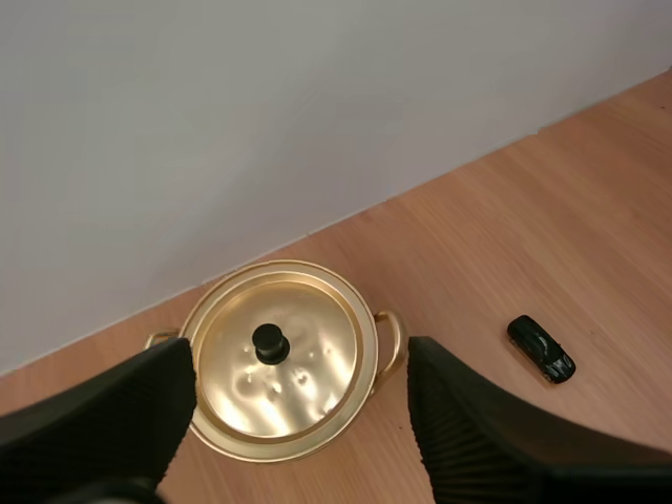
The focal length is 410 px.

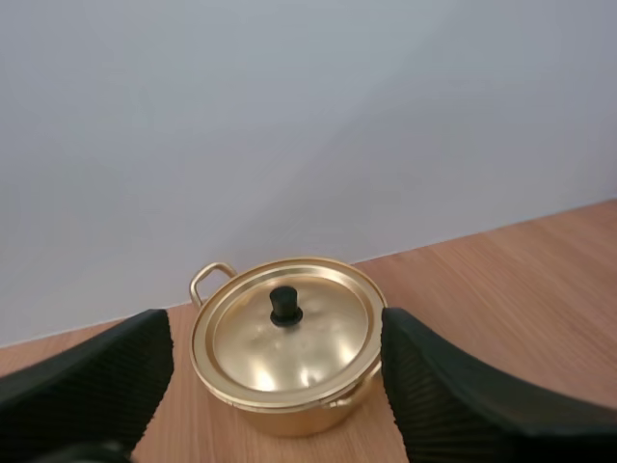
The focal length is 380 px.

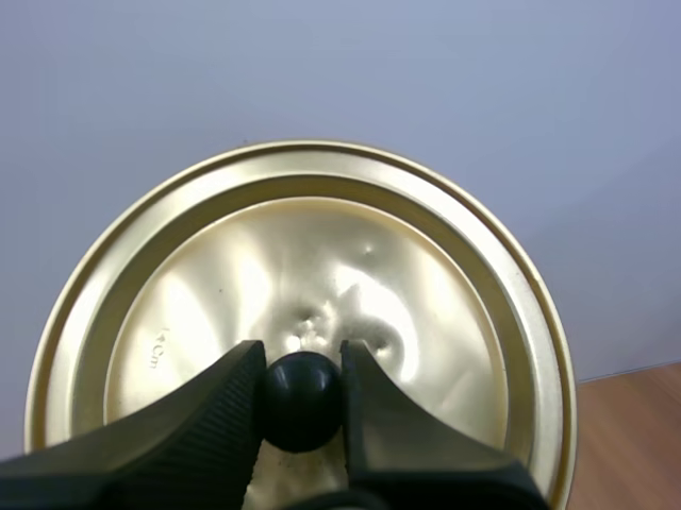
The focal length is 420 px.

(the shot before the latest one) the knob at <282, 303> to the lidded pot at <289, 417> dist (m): 0.084
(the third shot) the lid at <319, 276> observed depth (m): 0.150
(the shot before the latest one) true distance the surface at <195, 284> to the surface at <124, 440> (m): 0.281
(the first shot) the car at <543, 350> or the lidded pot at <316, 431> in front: lidded pot
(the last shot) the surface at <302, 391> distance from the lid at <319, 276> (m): 0.047
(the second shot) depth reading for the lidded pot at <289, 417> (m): 0.271
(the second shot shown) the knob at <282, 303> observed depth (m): 0.303
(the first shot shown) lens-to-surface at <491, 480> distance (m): 0.066
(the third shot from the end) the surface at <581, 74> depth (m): 0.513
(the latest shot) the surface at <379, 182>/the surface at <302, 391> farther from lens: surface at <379, 182>
